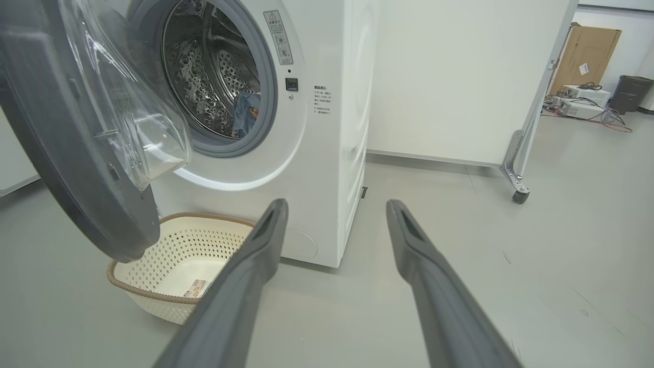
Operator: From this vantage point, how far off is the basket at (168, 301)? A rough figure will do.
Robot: About 47 cm
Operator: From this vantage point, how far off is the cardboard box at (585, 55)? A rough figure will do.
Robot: About 215 cm
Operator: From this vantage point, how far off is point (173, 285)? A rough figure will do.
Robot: About 63 cm
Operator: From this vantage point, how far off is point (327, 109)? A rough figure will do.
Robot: About 44 cm
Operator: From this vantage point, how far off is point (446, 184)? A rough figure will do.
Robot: About 108 cm
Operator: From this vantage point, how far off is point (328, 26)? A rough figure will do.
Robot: About 37 cm
